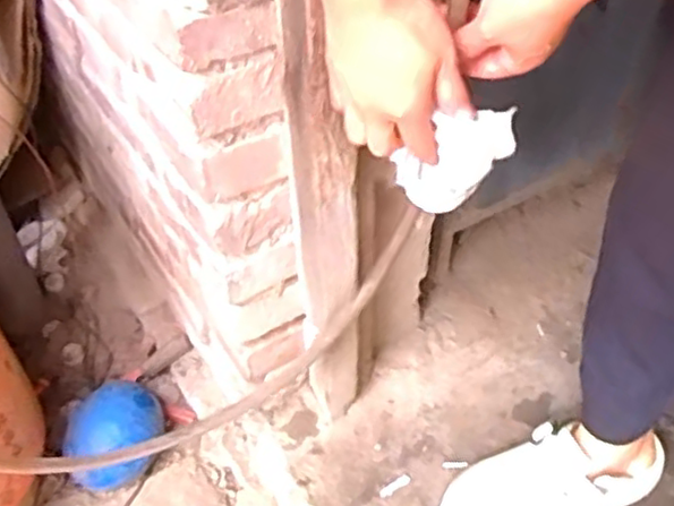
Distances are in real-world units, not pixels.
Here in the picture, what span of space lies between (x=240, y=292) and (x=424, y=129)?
11.54 inches

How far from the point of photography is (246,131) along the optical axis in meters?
0.621

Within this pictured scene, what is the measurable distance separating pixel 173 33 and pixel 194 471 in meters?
0.592

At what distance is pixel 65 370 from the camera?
41.67 inches

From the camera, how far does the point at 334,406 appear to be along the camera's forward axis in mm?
858

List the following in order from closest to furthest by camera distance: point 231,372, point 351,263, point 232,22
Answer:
point 232,22, point 351,263, point 231,372

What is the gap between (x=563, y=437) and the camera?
0.765 m

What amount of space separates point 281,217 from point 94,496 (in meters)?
0.461

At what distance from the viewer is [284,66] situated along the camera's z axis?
1.929 ft

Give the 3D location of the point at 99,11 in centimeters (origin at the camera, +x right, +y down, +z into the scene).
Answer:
(-22.2, -22.5, 69.8)

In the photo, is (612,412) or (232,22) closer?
(232,22)

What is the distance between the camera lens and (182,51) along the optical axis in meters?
0.534

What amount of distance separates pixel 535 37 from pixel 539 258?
64.8 cm

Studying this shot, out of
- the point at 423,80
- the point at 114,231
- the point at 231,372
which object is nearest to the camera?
the point at 423,80

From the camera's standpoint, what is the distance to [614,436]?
749mm

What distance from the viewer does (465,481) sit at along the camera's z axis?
31.45 inches

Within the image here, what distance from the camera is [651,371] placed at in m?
0.681

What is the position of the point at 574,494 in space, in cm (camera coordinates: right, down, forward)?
(23.4, 23.7, 73.3)

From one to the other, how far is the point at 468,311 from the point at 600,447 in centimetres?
28.2

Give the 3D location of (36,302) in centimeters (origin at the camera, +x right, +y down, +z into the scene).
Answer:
(-43.6, 7.2, 109.3)

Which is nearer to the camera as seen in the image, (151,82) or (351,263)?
(151,82)

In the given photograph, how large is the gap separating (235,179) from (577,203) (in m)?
0.660

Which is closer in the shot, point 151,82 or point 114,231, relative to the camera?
point 151,82
